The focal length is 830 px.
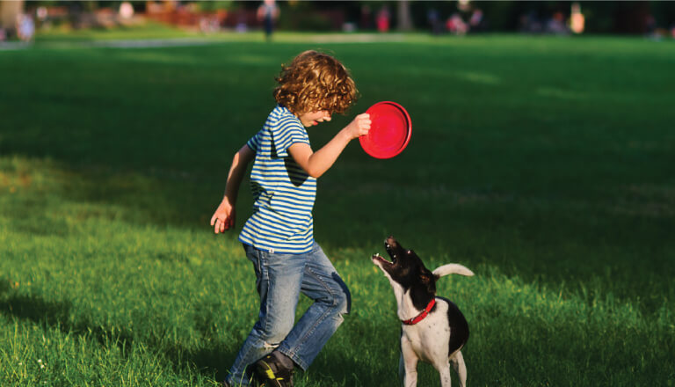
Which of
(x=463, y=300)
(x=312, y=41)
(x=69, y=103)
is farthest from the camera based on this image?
(x=312, y=41)

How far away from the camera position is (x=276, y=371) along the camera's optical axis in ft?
12.6

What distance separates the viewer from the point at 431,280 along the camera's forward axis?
11.6 ft

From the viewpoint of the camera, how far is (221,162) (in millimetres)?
11977

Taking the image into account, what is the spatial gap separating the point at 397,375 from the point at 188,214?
4561 mm

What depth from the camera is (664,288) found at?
6.05m

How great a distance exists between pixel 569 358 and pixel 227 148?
9287 mm

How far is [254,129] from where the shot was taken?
49.6ft

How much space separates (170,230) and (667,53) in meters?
37.4

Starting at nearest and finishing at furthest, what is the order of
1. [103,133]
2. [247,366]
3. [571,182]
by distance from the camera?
[247,366], [571,182], [103,133]

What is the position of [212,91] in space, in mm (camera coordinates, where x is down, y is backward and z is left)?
(-2607, -21156, 3189)

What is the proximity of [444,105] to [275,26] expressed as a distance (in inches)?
2357

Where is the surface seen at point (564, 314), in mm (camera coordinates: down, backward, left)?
(774, -5324, -1456)

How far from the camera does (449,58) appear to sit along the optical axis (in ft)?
115

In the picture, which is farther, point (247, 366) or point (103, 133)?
point (103, 133)

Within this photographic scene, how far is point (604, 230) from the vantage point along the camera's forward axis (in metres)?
8.02

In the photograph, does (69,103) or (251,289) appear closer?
(251,289)

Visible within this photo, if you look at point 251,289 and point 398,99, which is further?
point 398,99

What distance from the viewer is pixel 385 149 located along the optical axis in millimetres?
3412

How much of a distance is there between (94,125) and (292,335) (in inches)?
489

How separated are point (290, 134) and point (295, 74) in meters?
0.28

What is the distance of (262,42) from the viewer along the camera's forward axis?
153ft

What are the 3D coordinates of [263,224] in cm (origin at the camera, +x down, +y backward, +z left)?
(14, -372, 33)
